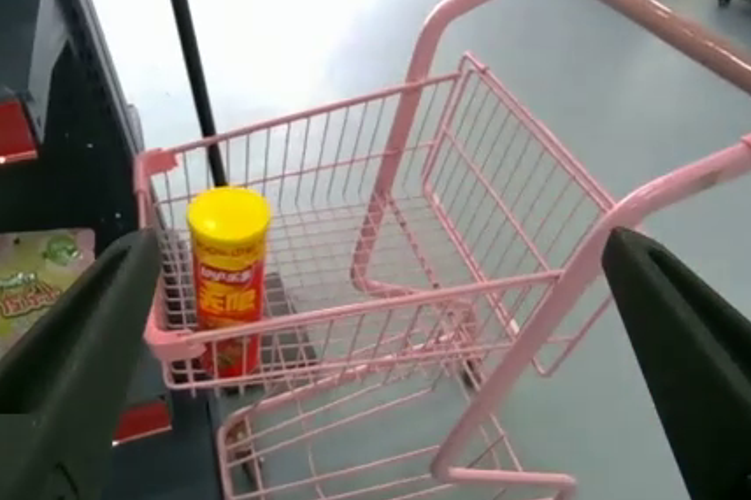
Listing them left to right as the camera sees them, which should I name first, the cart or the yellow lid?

the yellow lid

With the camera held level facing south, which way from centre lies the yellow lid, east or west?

east

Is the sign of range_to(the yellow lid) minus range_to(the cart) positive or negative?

negative

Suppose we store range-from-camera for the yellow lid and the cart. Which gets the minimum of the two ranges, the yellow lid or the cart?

the yellow lid

